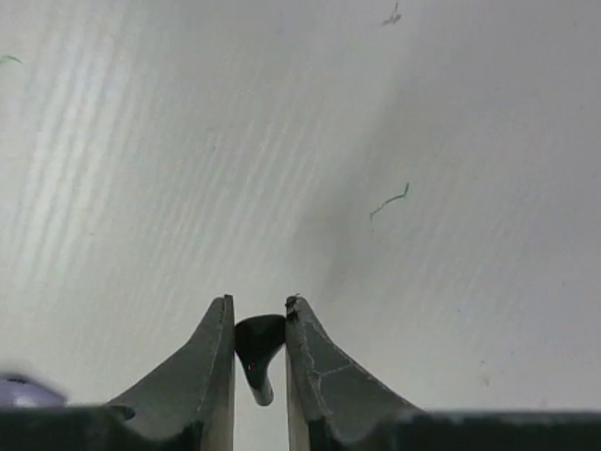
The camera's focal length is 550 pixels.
is the small black earbud near (x=257, y=340) nearer to camera compared to point (x=368, y=346)
A) Yes
B) No
A
From where the camera stands, is point (x=326, y=363) or point (x=386, y=377) closer?
A) point (x=326, y=363)
B) point (x=386, y=377)
A
If I'm looking through this camera, how far away is point (x=315, y=342)?
A) 0.11 m
B) 0.05 m
C) 0.07 m
D) 0.16 m
A
Point (x=471, y=225) — depth?
A) 0.10 m
B) 0.19 m
B
the depth at point (x=121, y=100)?
A) 0.08 m
B) 0.38 m
C) 0.18 m
C
What's the depth to point (x=410, y=75)?
A) 0.18 m
B) 1.01 m
C) 0.57 m
D) 0.32 m
A
